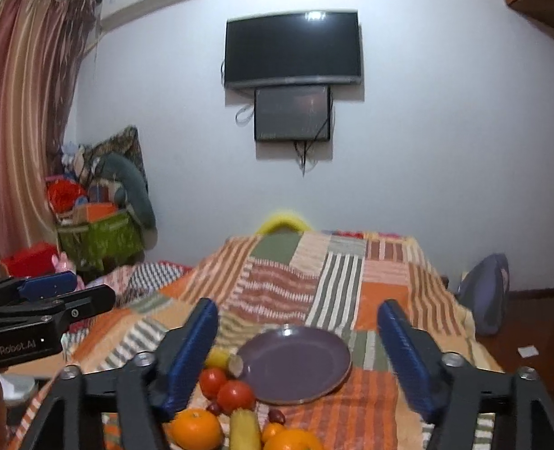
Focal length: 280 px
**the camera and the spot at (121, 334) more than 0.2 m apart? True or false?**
true

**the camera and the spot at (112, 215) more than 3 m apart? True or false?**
false

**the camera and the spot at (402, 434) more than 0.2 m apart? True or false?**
true

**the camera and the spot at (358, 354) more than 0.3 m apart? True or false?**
true

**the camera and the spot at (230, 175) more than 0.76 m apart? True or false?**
true

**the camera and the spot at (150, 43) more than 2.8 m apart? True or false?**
false

